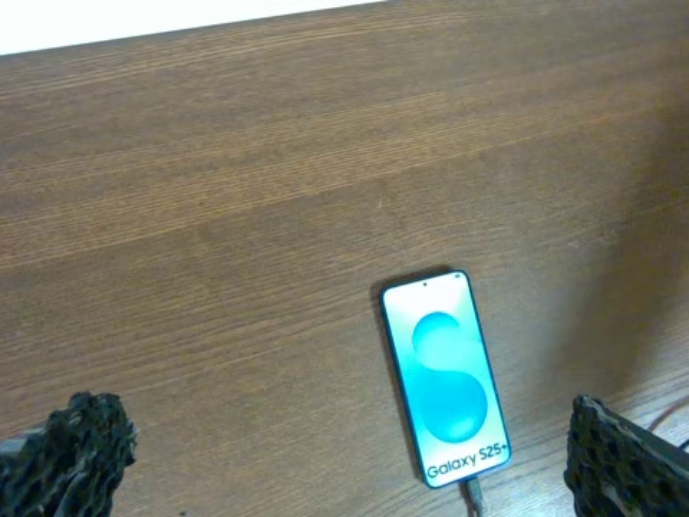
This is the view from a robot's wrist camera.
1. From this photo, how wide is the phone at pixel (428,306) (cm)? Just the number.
7.4
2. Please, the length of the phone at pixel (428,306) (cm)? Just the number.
15.6
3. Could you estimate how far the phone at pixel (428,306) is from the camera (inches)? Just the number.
14.5
